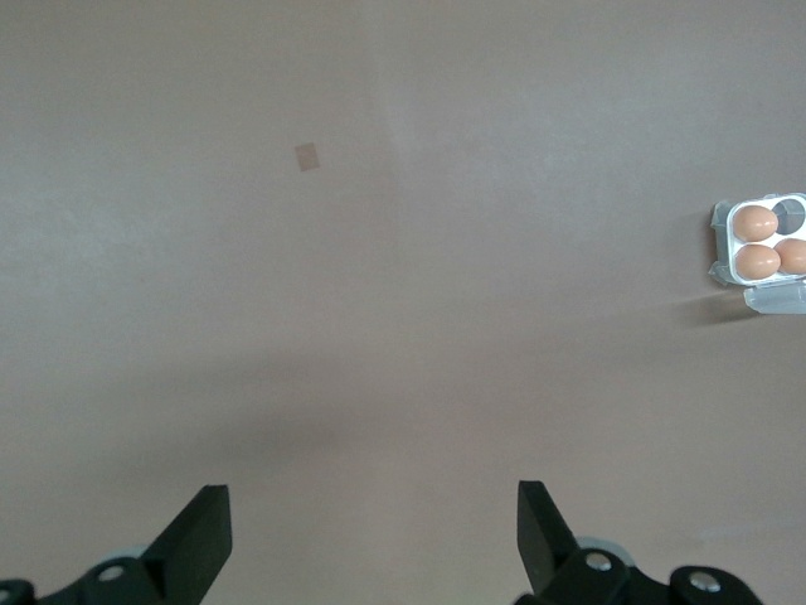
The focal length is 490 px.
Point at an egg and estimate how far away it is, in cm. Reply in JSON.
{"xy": [753, 223], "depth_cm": 55.0}
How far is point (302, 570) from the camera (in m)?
0.640
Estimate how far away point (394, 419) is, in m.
0.615
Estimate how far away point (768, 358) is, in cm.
61.5
